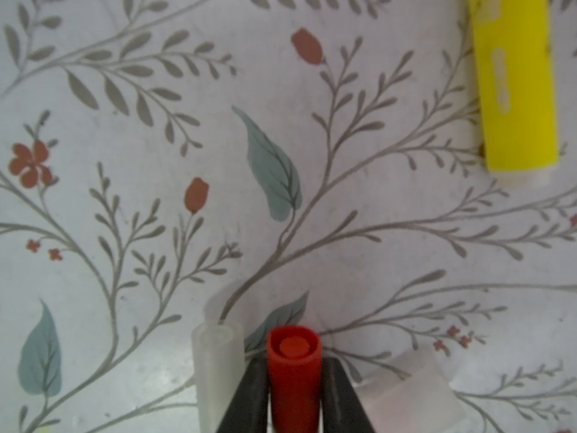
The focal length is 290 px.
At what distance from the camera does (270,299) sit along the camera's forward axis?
0.093 m

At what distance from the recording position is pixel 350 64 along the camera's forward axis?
0.256 feet

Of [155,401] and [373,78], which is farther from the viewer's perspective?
[155,401]

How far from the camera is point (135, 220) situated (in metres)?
0.088

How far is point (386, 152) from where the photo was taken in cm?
8.3

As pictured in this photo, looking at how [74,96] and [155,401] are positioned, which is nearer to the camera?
[74,96]

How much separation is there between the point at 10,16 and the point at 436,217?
129mm

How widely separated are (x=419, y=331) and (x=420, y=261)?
23 millimetres

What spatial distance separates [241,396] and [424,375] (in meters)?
0.064

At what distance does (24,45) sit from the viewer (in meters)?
0.078

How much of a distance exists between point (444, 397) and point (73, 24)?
157mm

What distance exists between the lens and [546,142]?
2.70 inches

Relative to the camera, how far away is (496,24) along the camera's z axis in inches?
2.60

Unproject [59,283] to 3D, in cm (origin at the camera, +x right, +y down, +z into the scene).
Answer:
(-7.1, 2.0, 9.2)

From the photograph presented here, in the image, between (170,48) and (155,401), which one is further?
(155,401)

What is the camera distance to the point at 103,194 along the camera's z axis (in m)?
0.086

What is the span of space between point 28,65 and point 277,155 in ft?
0.233

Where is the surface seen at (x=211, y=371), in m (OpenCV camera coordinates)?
(-0.025, 0.047, 0.095)

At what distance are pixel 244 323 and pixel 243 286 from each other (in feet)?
0.040

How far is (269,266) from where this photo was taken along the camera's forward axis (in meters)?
0.090

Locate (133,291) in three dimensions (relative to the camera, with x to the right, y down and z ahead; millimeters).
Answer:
(-49, 22, 92)
